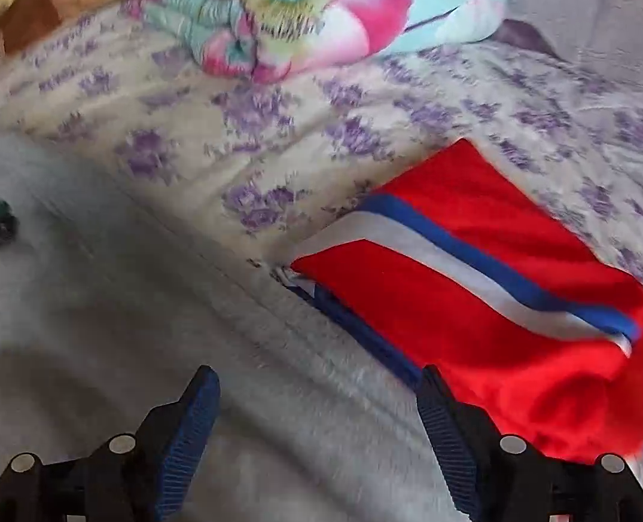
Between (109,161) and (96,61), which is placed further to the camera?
(96,61)

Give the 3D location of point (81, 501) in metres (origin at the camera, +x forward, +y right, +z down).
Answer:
(0.056, -0.055, 0.054)

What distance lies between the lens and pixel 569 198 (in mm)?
281

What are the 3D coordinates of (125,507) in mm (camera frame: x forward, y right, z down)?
(51, -38, 47)

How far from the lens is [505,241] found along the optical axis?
7.53 inches

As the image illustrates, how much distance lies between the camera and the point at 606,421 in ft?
0.409

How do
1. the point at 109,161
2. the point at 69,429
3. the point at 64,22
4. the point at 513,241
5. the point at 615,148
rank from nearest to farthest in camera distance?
1. the point at 69,429
2. the point at 513,241
3. the point at 109,161
4. the point at 615,148
5. the point at 64,22

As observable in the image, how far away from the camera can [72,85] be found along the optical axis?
0.292 m

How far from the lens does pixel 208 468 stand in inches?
5.01

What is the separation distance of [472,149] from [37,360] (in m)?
0.312

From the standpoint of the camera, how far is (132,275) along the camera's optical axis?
179 millimetres

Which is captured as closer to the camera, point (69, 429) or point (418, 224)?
point (69, 429)

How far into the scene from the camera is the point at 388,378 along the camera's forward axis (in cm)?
15.8

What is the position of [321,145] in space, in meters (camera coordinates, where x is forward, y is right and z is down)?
(0.270, 0.000, -0.088)

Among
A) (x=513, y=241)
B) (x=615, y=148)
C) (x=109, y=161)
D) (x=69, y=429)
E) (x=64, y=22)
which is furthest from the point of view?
(x=64, y=22)

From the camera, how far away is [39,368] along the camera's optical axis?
13.7 cm

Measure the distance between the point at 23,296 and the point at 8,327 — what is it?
21 mm

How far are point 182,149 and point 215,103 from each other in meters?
0.056

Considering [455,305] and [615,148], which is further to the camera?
[615,148]

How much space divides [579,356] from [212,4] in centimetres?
41.5

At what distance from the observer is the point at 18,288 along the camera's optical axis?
15.7 centimetres

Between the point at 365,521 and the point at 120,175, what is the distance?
0.253 meters

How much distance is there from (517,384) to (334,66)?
32.4 cm
